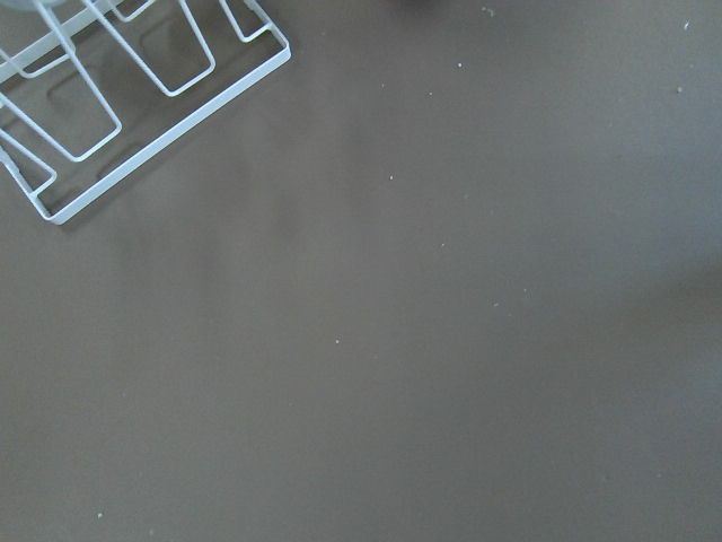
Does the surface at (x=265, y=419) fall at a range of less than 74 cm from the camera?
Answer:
yep
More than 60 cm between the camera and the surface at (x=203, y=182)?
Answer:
nope
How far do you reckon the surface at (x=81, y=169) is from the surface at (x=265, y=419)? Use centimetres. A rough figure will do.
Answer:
24
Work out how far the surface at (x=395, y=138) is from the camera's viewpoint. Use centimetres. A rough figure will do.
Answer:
42
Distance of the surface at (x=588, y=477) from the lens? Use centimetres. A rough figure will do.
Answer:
37
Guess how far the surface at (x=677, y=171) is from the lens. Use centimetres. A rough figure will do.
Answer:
41
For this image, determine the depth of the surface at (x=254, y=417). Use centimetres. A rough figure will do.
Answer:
38
